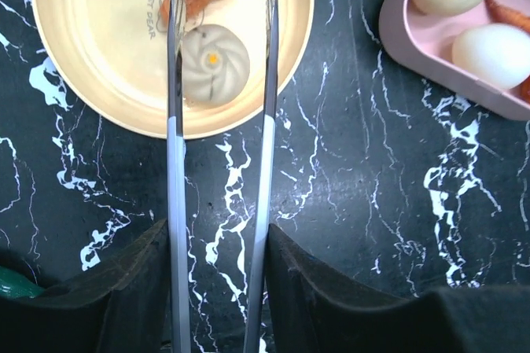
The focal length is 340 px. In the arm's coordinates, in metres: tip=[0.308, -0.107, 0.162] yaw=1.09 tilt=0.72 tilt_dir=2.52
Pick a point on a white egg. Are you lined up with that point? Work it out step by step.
White egg: pixel (494, 49)
Where the gripper would land if lowered vertically: (198, 180)
Gap right in the picture ≈ 0.221 m
Gap up in the picture ≈ 0.103 m
Picture right, in the arm's axes = (cos(yaw), sin(yaw)) = (cos(1.09), sin(1.09)) = (0.462, 0.887)
Picture up, in the arm's axes = (-sin(yaw), cos(yaw)) = (-0.887, 0.462)
Move = gap right × picture right + gap up × picture up = 0.221 × (0.462, 0.887) + 0.103 × (-0.887, 0.462) = (0.011, 0.244) m
New position = tip + move = (0.308, -0.107) + (0.011, 0.244) = (0.319, 0.137) m
Distance to move = √(0.011² + 0.244²) = 0.244 m
Lined up (within 0.02 m)? 0.244 ≥ 0.02, so no
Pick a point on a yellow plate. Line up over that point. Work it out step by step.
Yellow plate: pixel (102, 31)
Where the gripper would land if lowered vertically: (198, 180)
Gap right in the picture ≈ -0.073 m
Gap up in the picture ≈ 0.116 m
Picture right, in the arm's axes = (cos(yaw), sin(yaw)) = (cos(1.09), sin(1.09)) = (0.462, 0.887)
Picture up, in the arm's axes = (-sin(yaw), cos(yaw)) = (-0.887, 0.462)
Move = gap right × picture right + gap up × picture up = -0.073 × (0.462, 0.887) + 0.116 × (-0.887, 0.462) = (-0.137, -0.011) m
New position = tip + move = (0.308, -0.107) + (-0.137, -0.011) = (0.171, -0.118) m
Distance to move = √((-0.137)² + (-0.011)²) = 0.137 m
Lined up already (within 0.02 m)? 0.137 ≥ 0.02, so no
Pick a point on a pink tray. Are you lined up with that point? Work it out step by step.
Pink tray: pixel (421, 31)
Where the gripper would land if lowered vertically: (198, 180)
Gap right in the picture ≈ 0.188 m
Gap up in the picture ≈ 0.125 m
Picture right, in the arm's axes = (cos(yaw), sin(yaw)) = (cos(1.09), sin(1.09)) = (0.462, 0.887)
Picture up, in the arm's axes = (-sin(yaw), cos(yaw)) = (-0.887, 0.462)
Move = gap right × picture right + gap up × picture up = 0.188 × (0.462, 0.887) + 0.125 × (-0.887, 0.462) = (-0.024, 0.225) m
New position = tip + move = (0.308, -0.107) + (-0.024, 0.225) = (0.284, 0.118) m
Distance to move = √((-0.024)² + 0.225²) = 0.226 m
Lined up (within 0.02 m)? 0.226 ≥ 0.02, so no
